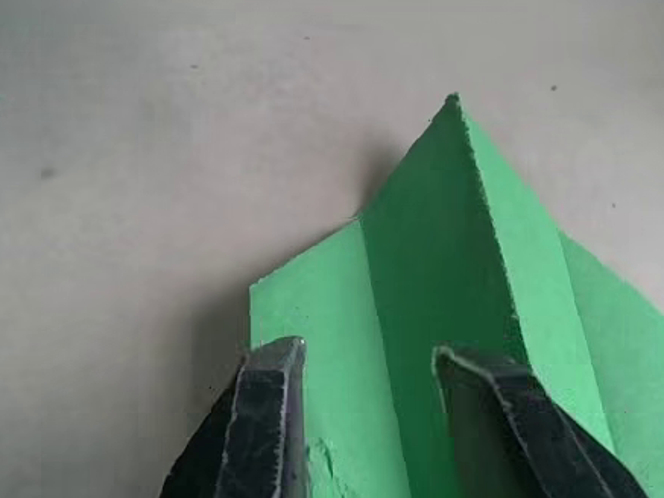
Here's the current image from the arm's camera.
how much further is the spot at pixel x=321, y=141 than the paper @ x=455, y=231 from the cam 6.2 centimetres more distance.
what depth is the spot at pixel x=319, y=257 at 16.1 centimetres, roughly.
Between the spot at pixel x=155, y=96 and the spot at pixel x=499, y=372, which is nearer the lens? the spot at pixel x=499, y=372
